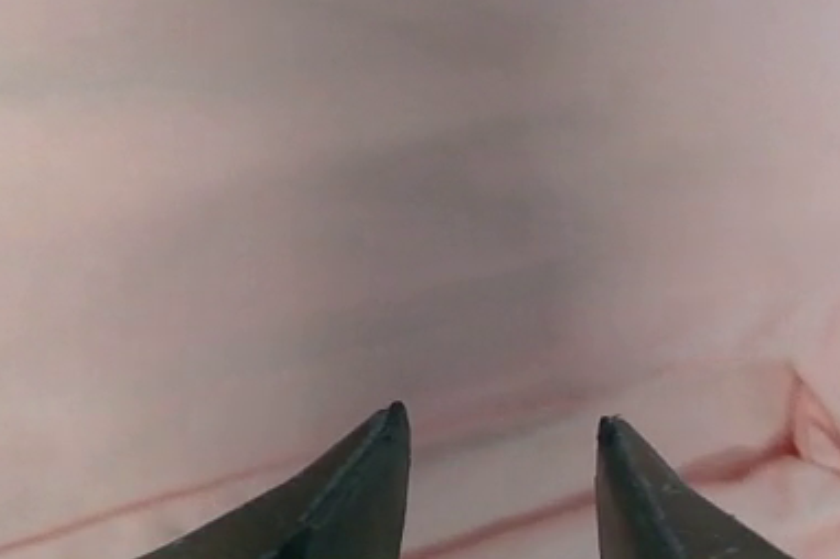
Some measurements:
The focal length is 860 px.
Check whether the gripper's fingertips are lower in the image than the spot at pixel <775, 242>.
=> yes
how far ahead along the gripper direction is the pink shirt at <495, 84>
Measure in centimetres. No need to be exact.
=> 6 centimetres
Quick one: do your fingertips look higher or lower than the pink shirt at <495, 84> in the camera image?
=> lower
